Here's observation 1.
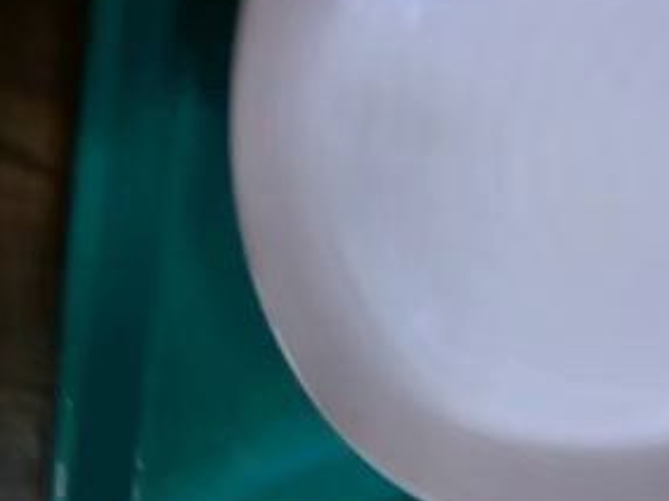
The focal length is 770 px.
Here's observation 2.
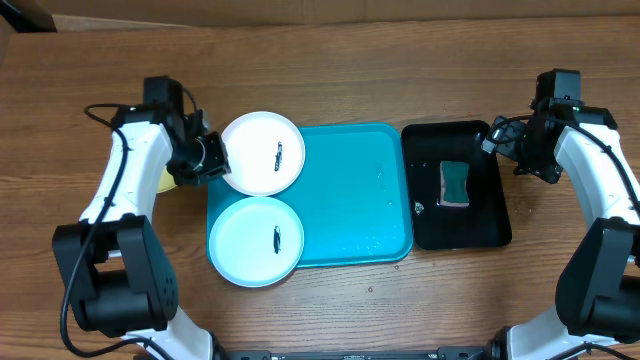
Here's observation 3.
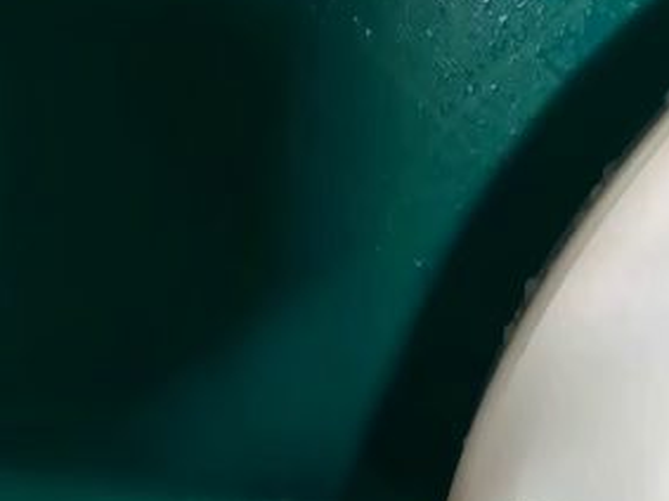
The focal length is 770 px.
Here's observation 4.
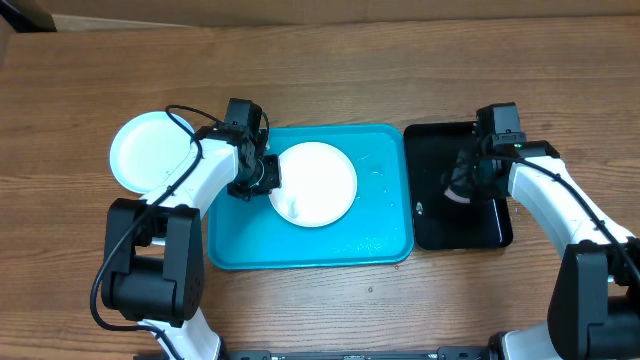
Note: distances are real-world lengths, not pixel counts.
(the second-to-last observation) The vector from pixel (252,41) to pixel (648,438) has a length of 7 centimeters.
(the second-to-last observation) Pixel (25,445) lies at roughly 10 centimeters from the camera.
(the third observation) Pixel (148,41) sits 9 centimeters from the camera.
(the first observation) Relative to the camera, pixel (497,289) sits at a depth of 16 centimeters.
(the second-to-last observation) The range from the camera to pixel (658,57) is 9 centimeters.
